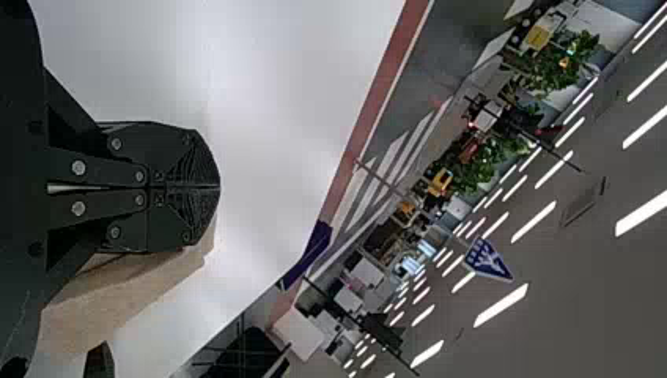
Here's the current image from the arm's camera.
<question>Estimate the distance from the camera to the spot at pixel [304, 224]. Measure in meters. Number only.</question>
<answer>0.84</answer>
<question>What is the depth value of the spot at pixel [516, 88] (meters)? Number only.</question>
<answer>8.47</answer>
<question>The spot at pixel [434, 49] or the spot at pixel [390, 55]: which one is nearer the camera?</question>
<answer>spot at pixel [390, 55]</answer>
<question>dist the spot at pixel [656, 252] to the spot at pixel [565, 322] (meters)? Number only.</question>
<answer>1.06</answer>
<question>Distance between the spot at pixel [434, 49] and the spot at pixel [304, 224] please
Measure in meters. Number only.</question>
<answer>3.34</answer>
<question>which one closer to camera, the spot at pixel [656, 252] or the spot at pixel [565, 322]?</question>
<answer>spot at pixel [656, 252]</answer>
<question>camera to the spot at pixel [612, 265] distance pls
Measure in meters. Number only.</question>
<answer>3.40</answer>
